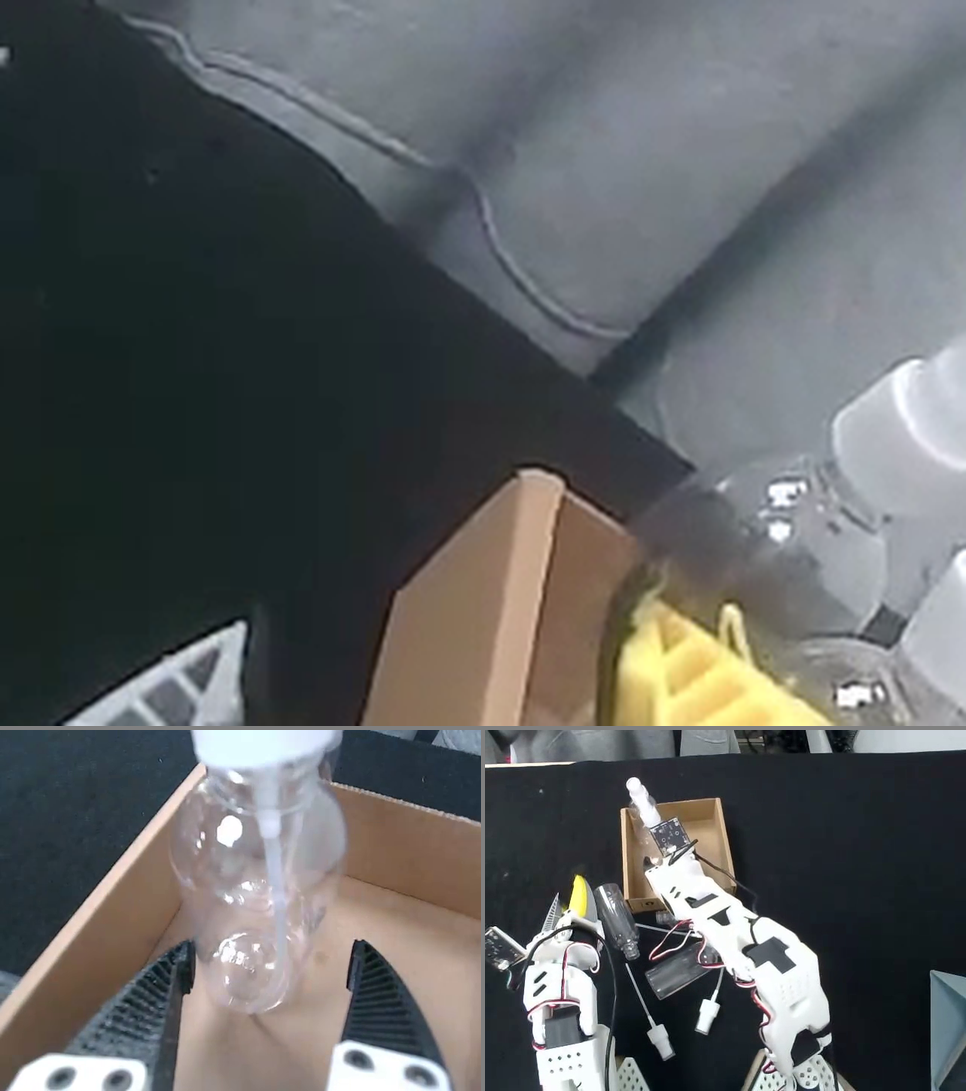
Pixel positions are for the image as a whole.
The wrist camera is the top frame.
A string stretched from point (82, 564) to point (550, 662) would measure 9.5 centimeters.
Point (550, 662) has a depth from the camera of 30.9 centimeters.
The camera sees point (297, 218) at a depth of 42.5 centimeters.
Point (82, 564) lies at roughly 28.6 centimeters from the camera.
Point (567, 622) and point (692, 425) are 36.2 centimeters apart.
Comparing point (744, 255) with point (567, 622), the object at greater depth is point (744, 255).
